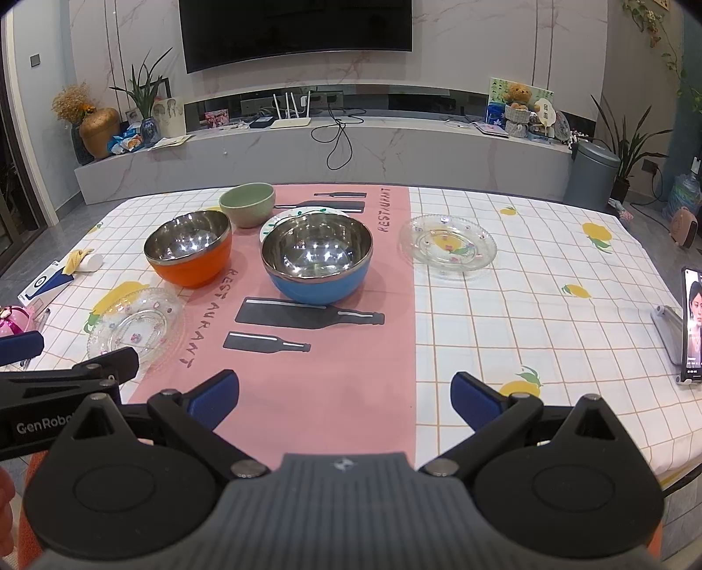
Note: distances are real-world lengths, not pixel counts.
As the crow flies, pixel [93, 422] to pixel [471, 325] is 35.3 cm.
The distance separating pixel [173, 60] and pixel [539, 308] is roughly 207.0 cm.
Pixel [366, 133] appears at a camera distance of 138.4 cm.
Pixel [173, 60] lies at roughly 132.2 cm from the camera.
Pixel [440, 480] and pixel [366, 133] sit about 154.7 cm from each other.
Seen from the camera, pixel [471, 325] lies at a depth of 34.9 cm.
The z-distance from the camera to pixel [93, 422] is 6.5 cm.
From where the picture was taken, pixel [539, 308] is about 36.3 cm away.
